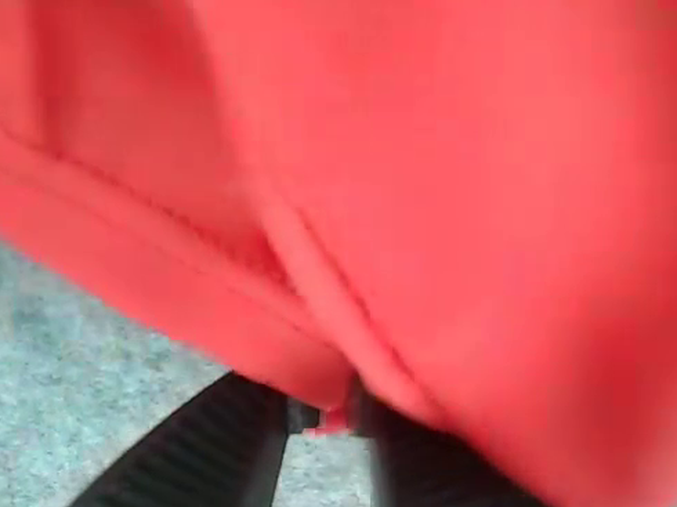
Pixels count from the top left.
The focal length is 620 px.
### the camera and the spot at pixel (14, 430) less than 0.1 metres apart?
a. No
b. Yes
a

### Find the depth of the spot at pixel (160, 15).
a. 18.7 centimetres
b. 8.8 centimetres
b

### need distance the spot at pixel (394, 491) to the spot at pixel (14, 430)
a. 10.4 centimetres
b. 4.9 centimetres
a

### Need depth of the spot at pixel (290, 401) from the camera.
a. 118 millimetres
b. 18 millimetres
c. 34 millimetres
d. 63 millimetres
a

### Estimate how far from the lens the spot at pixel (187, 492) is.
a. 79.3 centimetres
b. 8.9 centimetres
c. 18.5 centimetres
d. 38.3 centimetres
b

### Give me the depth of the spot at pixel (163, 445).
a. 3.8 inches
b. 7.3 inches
a

